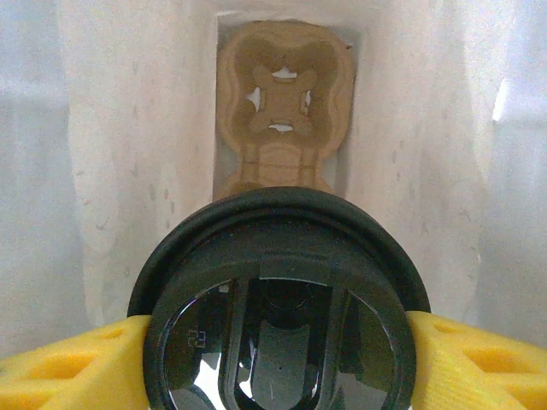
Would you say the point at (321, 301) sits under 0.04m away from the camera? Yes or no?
no

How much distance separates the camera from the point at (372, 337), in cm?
8.0cm

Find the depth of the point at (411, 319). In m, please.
0.084m

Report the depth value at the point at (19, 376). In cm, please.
6.2cm

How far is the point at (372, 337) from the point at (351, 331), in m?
0.005m

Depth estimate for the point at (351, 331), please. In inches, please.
3.2in

